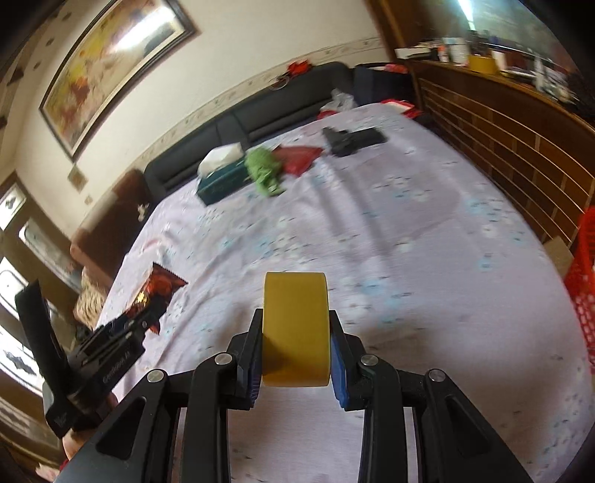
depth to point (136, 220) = 62 inches
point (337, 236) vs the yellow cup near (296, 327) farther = point (337, 236)
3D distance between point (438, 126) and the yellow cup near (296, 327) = 46 inches
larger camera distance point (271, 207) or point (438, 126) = point (438, 126)
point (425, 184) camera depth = 11 inches
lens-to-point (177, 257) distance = 17 inches
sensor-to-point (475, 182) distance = 9 inches
